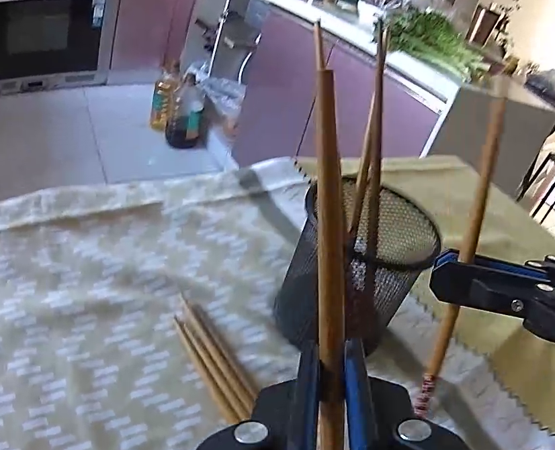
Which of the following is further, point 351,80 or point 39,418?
point 351,80

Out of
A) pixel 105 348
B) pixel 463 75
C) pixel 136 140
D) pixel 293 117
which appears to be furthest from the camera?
pixel 136 140

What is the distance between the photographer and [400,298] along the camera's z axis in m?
0.248

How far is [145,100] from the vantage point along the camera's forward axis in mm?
2172

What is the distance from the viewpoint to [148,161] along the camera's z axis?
1719 millimetres

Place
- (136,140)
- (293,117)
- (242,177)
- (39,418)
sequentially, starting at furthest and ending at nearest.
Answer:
(136,140)
(293,117)
(242,177)
(39,418)

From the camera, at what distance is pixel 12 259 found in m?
0.258

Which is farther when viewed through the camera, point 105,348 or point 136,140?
point 136,140

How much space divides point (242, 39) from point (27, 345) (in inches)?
65.61

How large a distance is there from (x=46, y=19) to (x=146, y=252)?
2.175 m

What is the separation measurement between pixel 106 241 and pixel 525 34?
18.977 ft

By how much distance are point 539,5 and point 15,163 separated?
576.4cm

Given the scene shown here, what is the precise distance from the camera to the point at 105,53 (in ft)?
6.853

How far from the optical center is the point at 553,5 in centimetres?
411.9

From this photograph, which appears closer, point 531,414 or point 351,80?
point 531,414

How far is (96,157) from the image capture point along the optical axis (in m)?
1.651

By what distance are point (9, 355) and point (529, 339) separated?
0.419 m

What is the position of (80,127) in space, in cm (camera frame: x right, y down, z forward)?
(-95.8, -47.1, 179.9)

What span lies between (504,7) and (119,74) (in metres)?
4.305

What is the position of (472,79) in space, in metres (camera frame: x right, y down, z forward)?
(0.430, -0.337, 0.820)

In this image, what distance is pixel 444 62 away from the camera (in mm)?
828

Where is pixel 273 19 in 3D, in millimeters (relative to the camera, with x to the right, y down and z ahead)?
(-29, -710, 1304)

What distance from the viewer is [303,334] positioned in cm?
26.7
